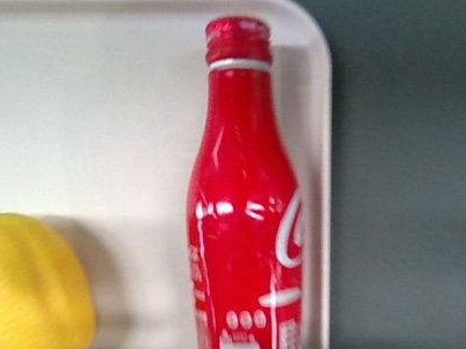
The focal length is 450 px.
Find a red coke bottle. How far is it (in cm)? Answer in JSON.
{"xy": [243, 206], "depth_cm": 18.1}
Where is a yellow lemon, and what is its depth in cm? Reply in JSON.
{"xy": [17, 293], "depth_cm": 18.9}
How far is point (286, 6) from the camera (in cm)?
20.6
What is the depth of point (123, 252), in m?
0.231
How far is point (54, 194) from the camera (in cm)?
22.6
